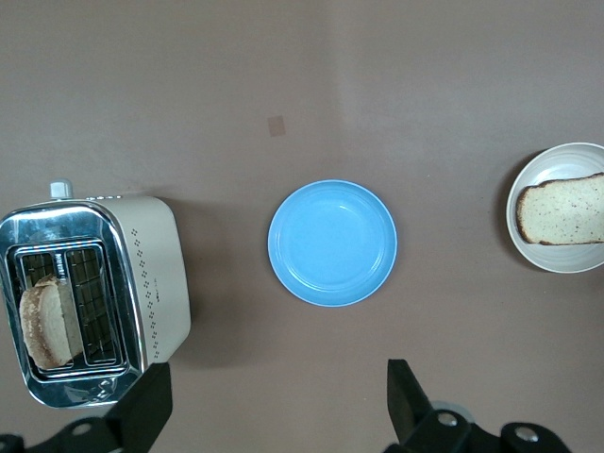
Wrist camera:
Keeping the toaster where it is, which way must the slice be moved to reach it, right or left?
Left

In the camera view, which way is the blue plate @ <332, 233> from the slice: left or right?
Left

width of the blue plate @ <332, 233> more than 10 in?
No

